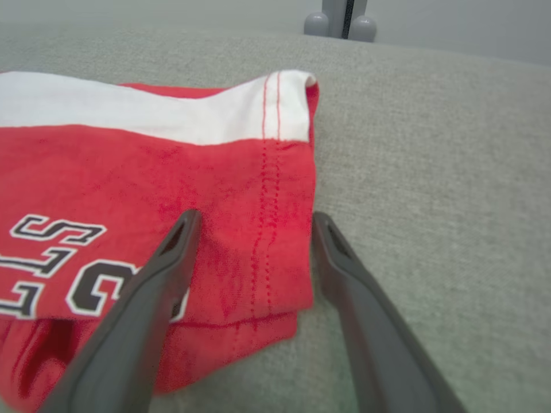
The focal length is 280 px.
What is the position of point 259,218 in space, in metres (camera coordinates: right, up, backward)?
(-0.006, -0.004, -0.104)

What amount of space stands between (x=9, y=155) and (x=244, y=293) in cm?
12.7

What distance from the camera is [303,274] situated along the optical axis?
3.70 inches

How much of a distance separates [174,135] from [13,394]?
10.7 cm

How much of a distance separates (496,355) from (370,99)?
0.122 meters

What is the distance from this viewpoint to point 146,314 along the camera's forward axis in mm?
64

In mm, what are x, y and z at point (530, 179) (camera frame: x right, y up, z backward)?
(106, 11, -119)

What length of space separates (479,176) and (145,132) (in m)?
0.149

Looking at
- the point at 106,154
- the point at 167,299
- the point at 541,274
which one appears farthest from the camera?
the point at 106,154

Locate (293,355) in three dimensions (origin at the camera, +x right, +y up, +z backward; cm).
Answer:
(0.5, -4.5, -8.5)

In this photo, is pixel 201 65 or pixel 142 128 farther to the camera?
pixel 201 65

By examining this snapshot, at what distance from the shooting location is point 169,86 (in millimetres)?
160

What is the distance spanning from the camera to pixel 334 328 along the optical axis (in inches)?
3.49

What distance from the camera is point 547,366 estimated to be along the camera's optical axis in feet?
0.270

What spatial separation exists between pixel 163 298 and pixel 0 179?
10.5 cm

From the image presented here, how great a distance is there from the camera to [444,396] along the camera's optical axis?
0.053 meters

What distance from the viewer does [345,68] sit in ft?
0.560

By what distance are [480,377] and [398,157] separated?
83 millimetres

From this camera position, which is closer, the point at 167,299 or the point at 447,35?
the point at 167,299

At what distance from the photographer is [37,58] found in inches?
7.54

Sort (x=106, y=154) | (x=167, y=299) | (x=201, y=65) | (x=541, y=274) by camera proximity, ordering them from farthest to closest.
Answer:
(x=201, y=65)
(x=106, y=154)
(x=541, y=274)
(x=167, y=299)

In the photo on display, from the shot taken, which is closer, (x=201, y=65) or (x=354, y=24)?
(x=201, y=65)

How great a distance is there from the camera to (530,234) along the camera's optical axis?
0.343 feet
